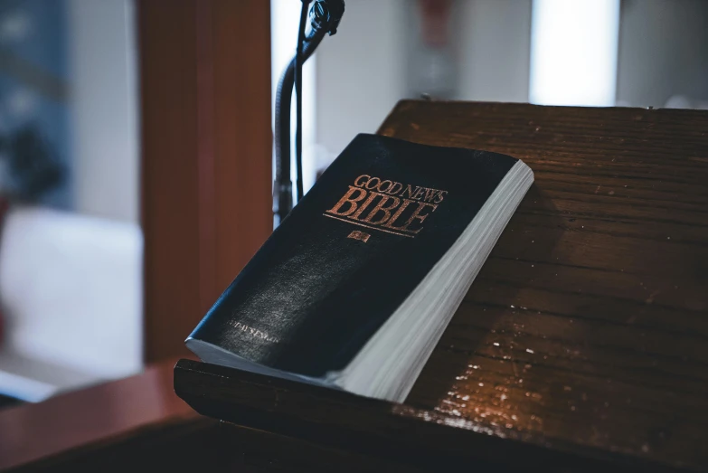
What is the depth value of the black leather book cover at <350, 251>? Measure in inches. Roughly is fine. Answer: 23
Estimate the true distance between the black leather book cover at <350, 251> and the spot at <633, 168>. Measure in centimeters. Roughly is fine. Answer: 21
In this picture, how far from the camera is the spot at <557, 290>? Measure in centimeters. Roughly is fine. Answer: 58
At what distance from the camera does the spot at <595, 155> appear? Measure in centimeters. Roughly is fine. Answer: 68
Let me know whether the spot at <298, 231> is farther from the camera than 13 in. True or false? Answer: True
